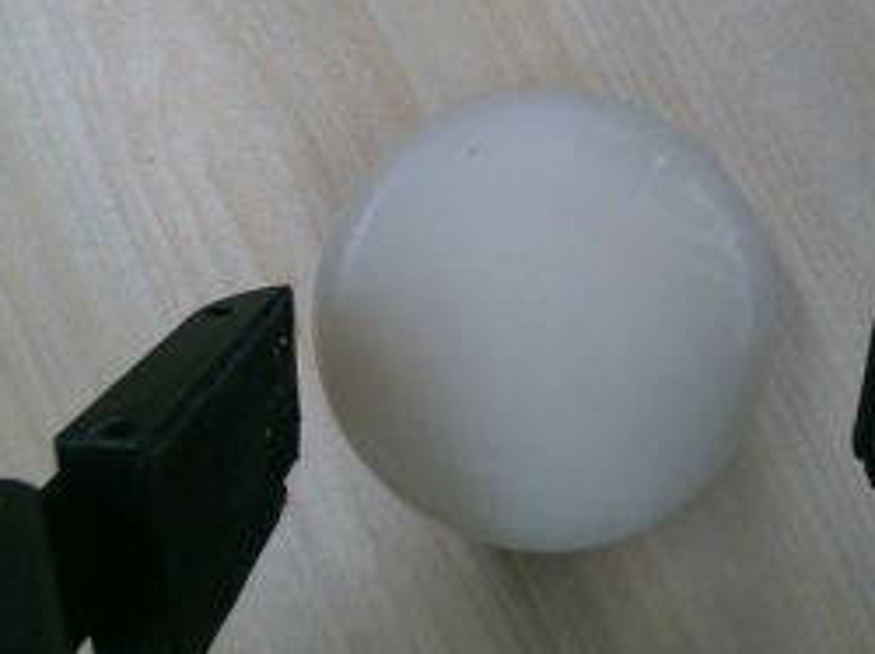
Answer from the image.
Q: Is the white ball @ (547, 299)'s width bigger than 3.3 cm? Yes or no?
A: yes
